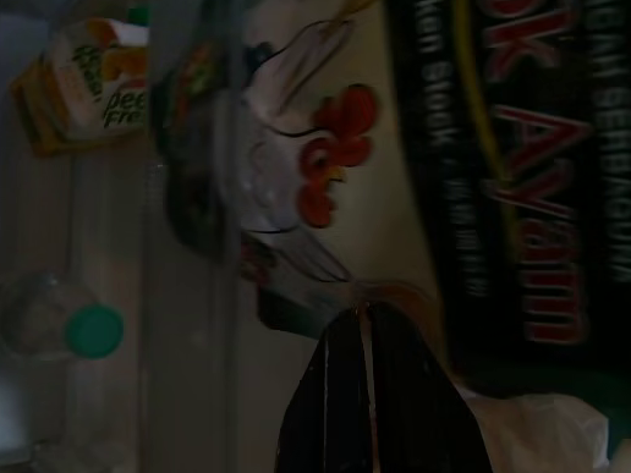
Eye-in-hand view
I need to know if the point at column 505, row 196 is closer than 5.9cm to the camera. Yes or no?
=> no
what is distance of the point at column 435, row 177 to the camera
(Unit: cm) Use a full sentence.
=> The point at column 435, row 177 lies at roughly 9.4cm from the camera.
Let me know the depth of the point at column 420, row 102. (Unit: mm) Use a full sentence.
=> Seen from the camera, the point at column 420, row 102 lies at a depth of 93mm.
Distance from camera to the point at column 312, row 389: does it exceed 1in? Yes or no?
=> yes
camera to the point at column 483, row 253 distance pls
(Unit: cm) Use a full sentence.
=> From the viewpoint of this photo, the point at column 483, row 253 is 9.2cm away.
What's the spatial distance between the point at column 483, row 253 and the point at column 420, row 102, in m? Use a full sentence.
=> distance from the point at column 483, row 253 to the point at column 420, row 102 is roughly 0.031m
